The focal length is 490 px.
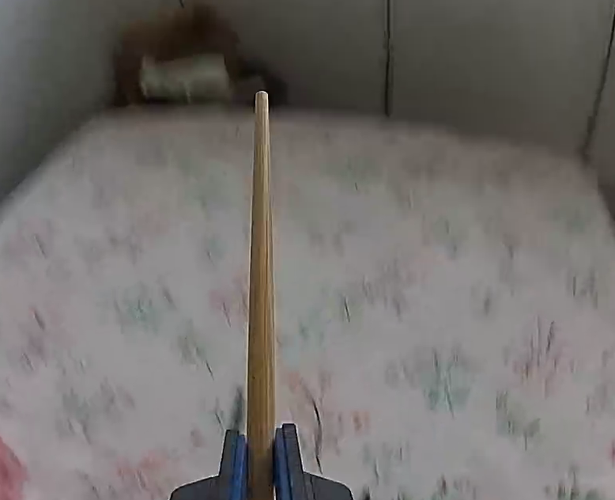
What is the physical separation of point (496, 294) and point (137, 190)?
31.5 centimetres

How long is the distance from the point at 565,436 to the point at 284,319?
18.8cm

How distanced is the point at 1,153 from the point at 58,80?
14.3cm

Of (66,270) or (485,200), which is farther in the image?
(485,200)

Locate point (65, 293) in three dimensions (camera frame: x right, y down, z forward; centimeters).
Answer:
(-17.9, 2.8, 32.9)

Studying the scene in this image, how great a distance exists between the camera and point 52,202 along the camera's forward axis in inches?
16.43

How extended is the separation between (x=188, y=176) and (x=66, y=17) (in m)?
0.379

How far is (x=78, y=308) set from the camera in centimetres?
31.7

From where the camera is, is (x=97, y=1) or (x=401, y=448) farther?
(x=97, y=1)

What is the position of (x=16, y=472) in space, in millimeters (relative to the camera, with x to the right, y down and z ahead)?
(-160, 118, 213)

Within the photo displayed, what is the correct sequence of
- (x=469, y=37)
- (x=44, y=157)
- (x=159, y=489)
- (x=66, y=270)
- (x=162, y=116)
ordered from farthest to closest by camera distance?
1. (x=469, y=37)
2. (x=44, y=157)
3. (x=162, y=116)
4. (x=66, y=270)
5. (x=159, y=489)

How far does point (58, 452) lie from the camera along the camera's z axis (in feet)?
0.764

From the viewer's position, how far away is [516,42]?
0.735m

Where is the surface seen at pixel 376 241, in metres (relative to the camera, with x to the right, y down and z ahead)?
(0.051, -0.007, 0.360)

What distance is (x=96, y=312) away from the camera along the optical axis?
315mm

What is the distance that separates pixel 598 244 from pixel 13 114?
0.653m

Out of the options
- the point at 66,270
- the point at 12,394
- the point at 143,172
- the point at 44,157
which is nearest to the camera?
the point at 12,394

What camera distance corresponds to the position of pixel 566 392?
0.256m

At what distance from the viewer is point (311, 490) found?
0.090 metres

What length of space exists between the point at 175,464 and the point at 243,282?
137mm

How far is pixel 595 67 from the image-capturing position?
70.9 cm

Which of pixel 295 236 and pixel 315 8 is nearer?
pixel 295 236

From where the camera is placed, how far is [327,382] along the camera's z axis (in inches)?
10.64
